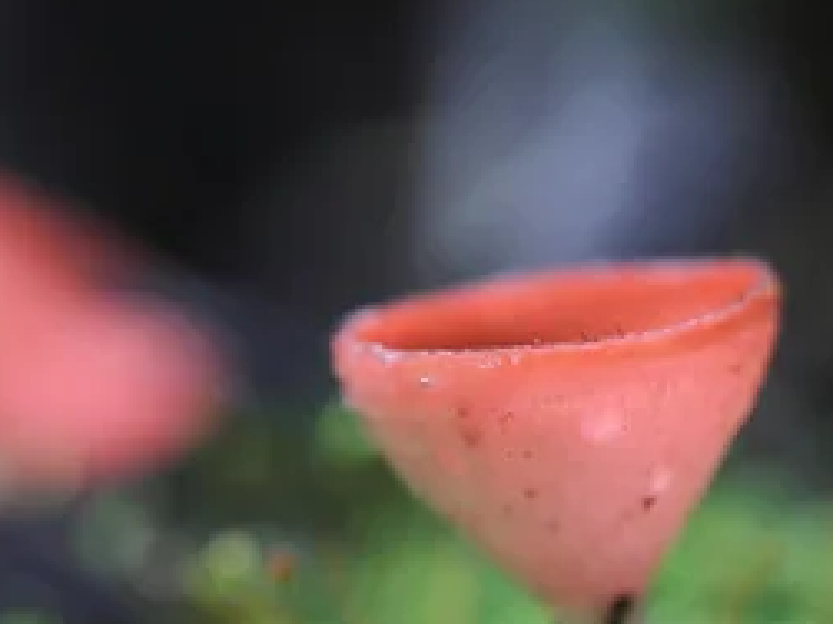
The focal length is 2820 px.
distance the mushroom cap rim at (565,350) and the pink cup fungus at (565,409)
Roughly 0.4 centimeters.
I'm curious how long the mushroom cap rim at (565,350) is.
Roughly 2.5 centimeters.
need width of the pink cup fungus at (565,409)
Roughly 2.2 centimeters.
